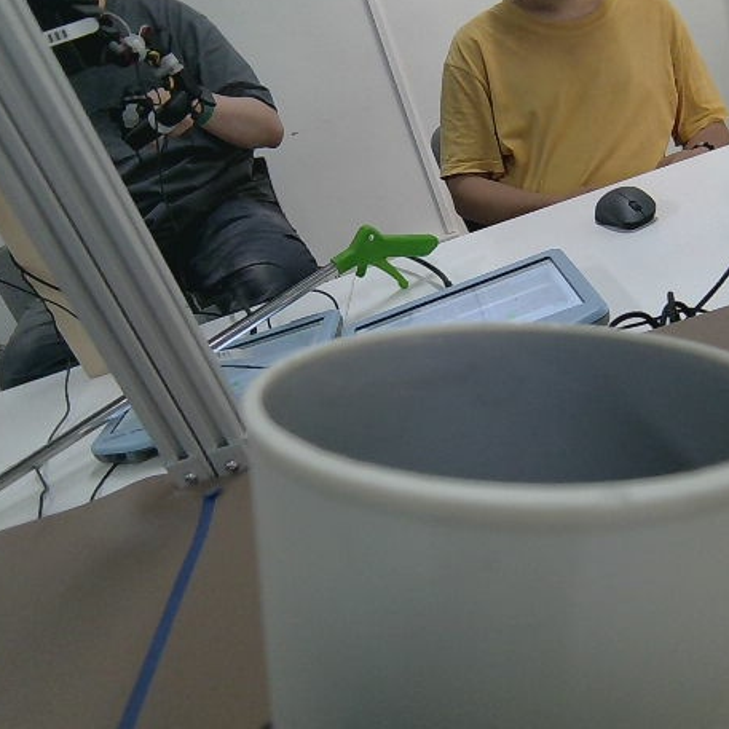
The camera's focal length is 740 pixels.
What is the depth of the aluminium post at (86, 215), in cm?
46.0
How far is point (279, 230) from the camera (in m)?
1.385
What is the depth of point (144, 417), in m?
0.525
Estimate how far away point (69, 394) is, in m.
1.166
